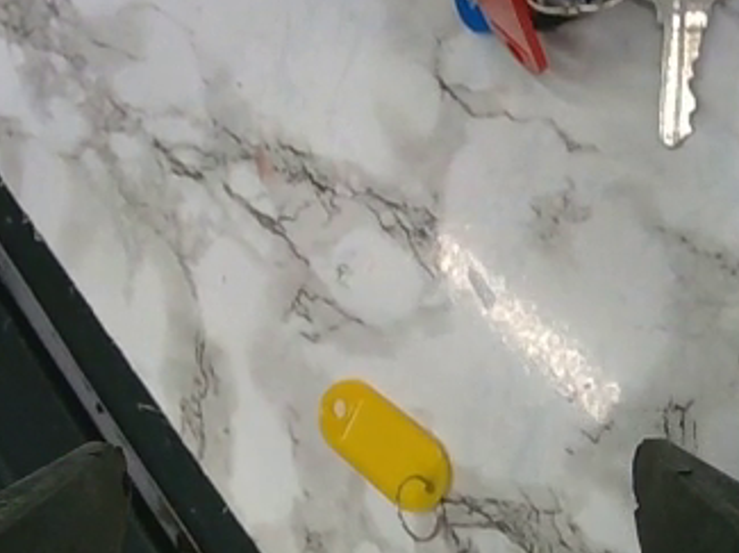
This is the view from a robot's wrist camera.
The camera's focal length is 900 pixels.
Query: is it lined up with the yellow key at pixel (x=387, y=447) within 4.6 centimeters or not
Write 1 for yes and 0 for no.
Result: 0
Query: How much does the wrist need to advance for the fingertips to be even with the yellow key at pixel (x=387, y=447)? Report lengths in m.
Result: Roughly 0.060 meters.
